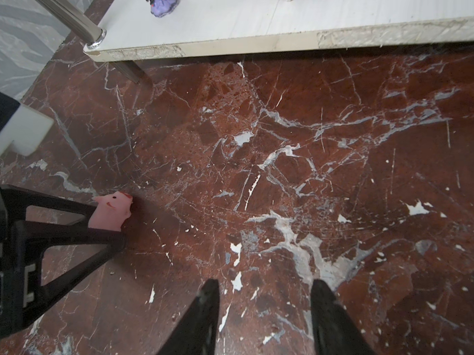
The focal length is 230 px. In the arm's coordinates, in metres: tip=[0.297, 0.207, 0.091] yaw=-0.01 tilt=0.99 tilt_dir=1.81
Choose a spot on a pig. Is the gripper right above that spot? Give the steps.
Pig: pixel (111, 213)
Where the gripper would land: (303, 289)
Offset right in the picture: about -0.184 m
Offset up in the picture: about 0.060 m
Picture right, in the arm's axes = (cos(yaw), sin(yaw)) = (cos(-0.01), sin(-0.01)) = (1.000, -0.010)
Picture up, in the arm's axes = (-sin(yaw), cos(yaw)) = (0.010, 1.000)
Move = offset right * picture right + offset up * picture up = -0.184 * (1.000, -0.010) + 0.060 * (0.010, 1.000) = (-0.183, 0.062) m
New position = tip + move = (0.297, 0.207) + (-0.183, 0.062) = (0.114, 0.269) m
Length of the move = sqrt((-0.183)^2 + 0.062^2) = 0.193 m
Lined up (within 0.02 m)? 0.193 >= 0.02, so no
